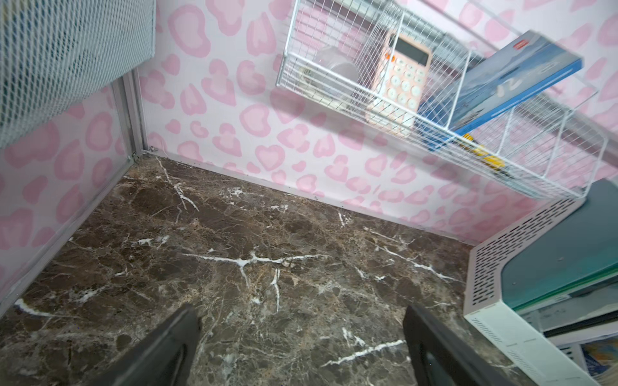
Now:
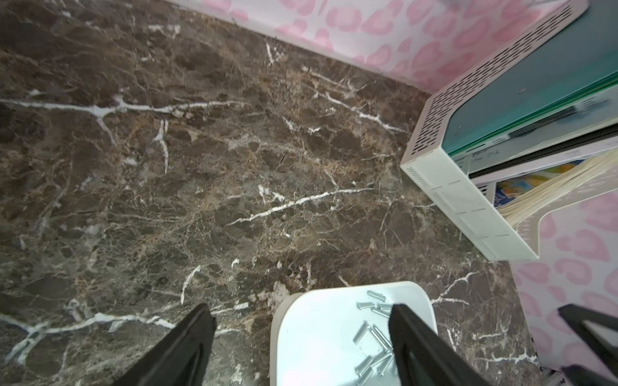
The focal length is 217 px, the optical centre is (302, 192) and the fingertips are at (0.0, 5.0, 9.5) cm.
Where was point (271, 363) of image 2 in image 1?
out of view
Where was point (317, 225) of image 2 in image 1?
[397, 377]
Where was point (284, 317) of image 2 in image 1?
out of view
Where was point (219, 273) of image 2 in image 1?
out of view
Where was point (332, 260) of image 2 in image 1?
out of view
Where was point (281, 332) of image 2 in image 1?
out of view
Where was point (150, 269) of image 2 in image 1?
out of view
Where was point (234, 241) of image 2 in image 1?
[327, 385]
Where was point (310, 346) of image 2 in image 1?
out of view
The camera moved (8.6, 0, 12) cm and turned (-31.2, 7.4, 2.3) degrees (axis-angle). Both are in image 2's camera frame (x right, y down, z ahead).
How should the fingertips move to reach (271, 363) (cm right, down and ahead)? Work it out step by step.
In image 1: out of view, so can't triangulate
Estimated depth ≈ 26.1 cm
Right of the camera ≈ -3.7 cm
Down from the camera ≈ 19.3 cm
Offset = (right, down, depth) - fingertips = (-3.7, 19.3, 26.1) - (0.0, 5.0, 9.5) = (-3.7, 14.3, 16.6) cm
Would the fingertips close on that exact spot? no
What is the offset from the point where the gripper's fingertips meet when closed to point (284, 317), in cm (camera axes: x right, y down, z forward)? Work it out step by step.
In image 1: out of view, so can't triangulate
Estimated depth ≈ 23.1 cm
Right of the camera ≈ -1.9 cm
Down from the camera ≈ 12.5 cm
Offset = (right, down, depth) - fingertips = (-1.9, 12.5, 23.1) - (0.0, 5.0, 9.5) = (-1.9, 7.5, 13.6) cm
Would the fingertips close on that exact spot? no
